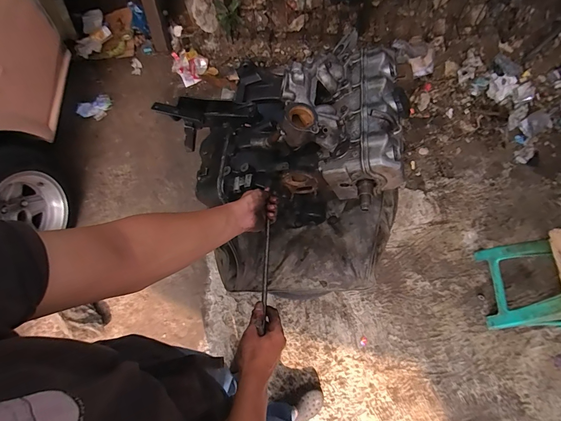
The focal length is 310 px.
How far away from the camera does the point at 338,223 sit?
85.0 centimetres

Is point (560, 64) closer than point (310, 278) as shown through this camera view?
No

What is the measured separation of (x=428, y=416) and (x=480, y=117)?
4.405ft

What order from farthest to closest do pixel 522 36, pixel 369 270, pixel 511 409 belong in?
pixel 522 36 > pixel 511 409 > pixel 369 270

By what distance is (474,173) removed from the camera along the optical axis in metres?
1.460

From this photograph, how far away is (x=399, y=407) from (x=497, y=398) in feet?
1.225

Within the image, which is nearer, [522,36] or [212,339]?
[212,339]

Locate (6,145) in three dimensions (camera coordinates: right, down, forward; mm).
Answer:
(-922, -219, 1049)

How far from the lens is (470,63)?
151.2cm

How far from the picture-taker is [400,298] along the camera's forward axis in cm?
131.3

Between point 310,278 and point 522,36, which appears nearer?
point 310,278

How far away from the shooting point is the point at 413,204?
143.8 cm

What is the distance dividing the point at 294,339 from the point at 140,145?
116.8 centimetres

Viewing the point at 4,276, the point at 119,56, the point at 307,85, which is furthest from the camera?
the point at 119,56

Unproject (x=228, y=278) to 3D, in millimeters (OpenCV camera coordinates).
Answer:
(-137, 177, 814)

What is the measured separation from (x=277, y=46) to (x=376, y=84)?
1141 mm

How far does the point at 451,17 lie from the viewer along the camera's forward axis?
148.3 cm

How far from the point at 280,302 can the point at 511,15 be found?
1669 millimetres

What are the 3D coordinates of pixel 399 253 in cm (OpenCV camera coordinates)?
(52.7, 18.9, 138.2)

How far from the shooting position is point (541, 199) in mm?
1415

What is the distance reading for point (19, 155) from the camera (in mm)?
1084

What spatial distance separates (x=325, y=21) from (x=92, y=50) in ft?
4.132

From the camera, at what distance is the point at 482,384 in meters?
1.200
